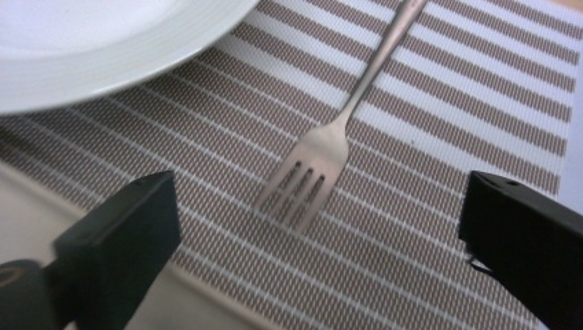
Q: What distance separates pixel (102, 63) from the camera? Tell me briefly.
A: Around 0.104m.
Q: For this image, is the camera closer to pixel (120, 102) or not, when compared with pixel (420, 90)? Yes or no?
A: yes
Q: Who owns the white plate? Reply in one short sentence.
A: I can't tell from the photo who owns the plate.
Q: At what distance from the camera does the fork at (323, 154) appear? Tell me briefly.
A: About 0.132m.
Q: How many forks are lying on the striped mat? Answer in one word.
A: One
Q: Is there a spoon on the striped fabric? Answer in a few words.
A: No, no spoon there.
